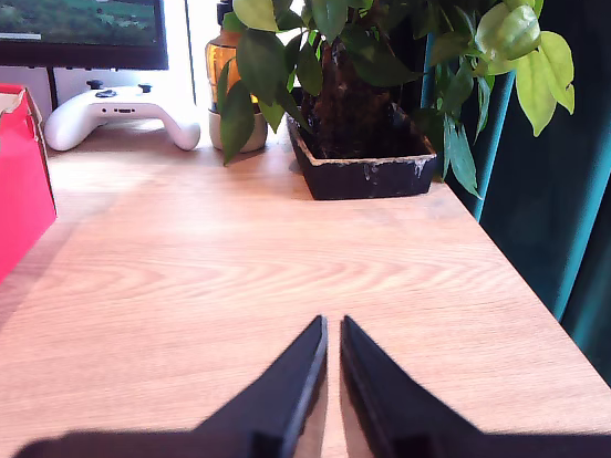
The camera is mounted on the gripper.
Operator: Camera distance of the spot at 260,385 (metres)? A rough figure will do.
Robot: 0.09 m
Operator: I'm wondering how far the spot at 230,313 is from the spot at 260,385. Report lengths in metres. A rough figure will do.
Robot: 0.24 m
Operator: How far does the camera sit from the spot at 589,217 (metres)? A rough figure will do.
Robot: 0.55 m
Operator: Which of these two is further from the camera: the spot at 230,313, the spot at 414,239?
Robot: the spot at 414,239
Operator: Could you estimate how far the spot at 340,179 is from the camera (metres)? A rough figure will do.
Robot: 0.45 m
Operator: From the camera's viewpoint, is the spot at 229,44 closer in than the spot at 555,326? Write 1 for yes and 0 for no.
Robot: 0
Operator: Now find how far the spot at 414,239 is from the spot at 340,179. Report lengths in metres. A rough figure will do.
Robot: 0.09 m
